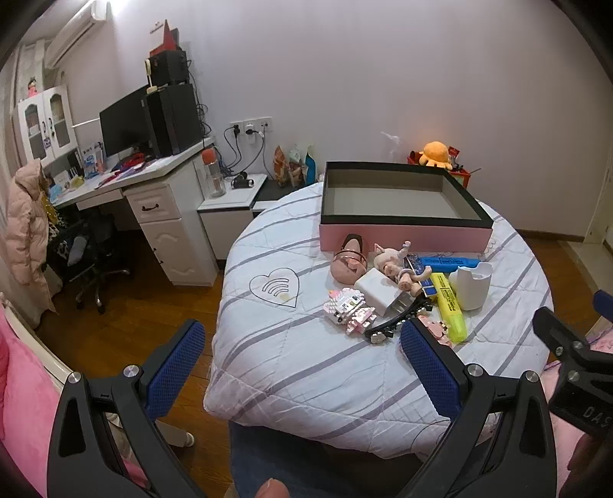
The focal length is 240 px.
Which is closer to the camera if you compare point (348, 131) and point (496, 312)? point (496, 312)
Quick one: depth of the white desk @ (153, 191)? Roughly is fine. 91 centimetres
So how far away from us is the round quilted table @ (290, 367) in this picture? Roughly is fine. 22 centimetres
Give the 3D distance separating the low cabinet @ (229, 202) and the black hair clip @ (395, 322). Roughly is fine. 107 centimetres
In this picture, how far from the camera is the black hair clip @ (395, 322)? Roughly is fine. 24 centimetres
How far from the camera would you say point (287, 179) is? Roughly is fine. 129 centimetres
